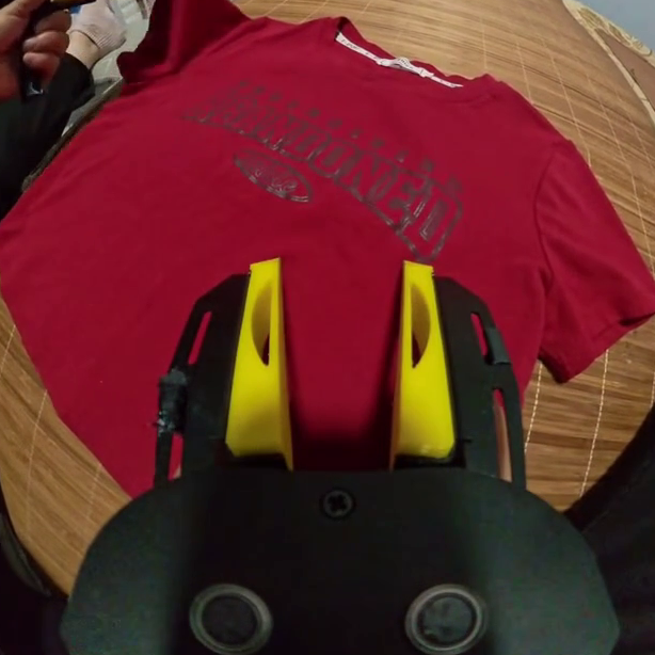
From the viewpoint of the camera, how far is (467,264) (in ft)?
0.503

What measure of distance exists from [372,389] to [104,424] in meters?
0.150

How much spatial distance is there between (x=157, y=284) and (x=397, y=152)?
0.575 ft

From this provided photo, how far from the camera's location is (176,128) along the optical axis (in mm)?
184

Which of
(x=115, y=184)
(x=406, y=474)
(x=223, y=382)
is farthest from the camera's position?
(x=115, y=184)

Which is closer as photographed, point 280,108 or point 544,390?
point 544,390

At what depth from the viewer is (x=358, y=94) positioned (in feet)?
0.618

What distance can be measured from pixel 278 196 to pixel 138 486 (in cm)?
18.6

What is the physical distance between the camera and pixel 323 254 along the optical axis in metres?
0.158

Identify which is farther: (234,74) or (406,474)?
(234,74)

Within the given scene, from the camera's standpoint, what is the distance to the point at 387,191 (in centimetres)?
16.6

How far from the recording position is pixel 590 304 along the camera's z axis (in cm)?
14.5

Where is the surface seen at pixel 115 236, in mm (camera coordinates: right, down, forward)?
(-143, -55, 164)

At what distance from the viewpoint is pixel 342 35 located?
8.24 inches

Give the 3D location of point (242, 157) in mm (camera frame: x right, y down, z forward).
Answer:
(-60, -113, 175)

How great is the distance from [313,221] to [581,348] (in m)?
0.177

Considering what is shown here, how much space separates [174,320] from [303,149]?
0.447 ft

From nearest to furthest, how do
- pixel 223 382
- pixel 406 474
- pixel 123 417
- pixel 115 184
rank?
pixel 406 474
pixel 223 382
pixel 123 417
pixel 115 184

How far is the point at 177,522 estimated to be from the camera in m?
0.047

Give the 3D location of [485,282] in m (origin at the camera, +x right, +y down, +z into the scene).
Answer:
(0.088, -0.023, 0.150)

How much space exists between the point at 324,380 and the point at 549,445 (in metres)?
0.135

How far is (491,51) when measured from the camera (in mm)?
218

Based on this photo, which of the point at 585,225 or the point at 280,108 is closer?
the point at 585,225
